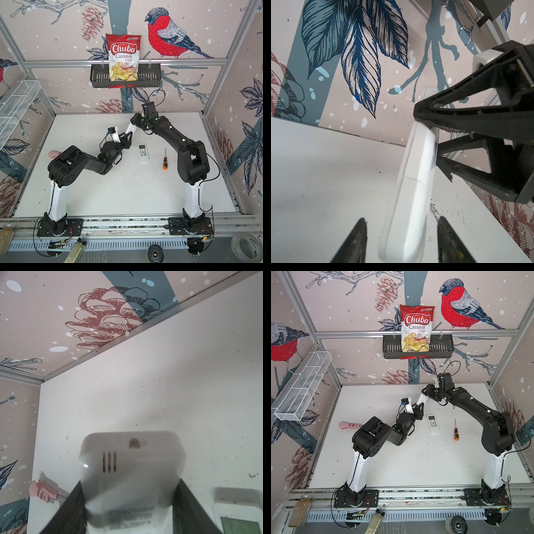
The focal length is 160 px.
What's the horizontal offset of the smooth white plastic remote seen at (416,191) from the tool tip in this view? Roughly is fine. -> Right by 1 centimeter.
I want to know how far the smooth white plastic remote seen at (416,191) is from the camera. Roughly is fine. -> 9 centimeters.
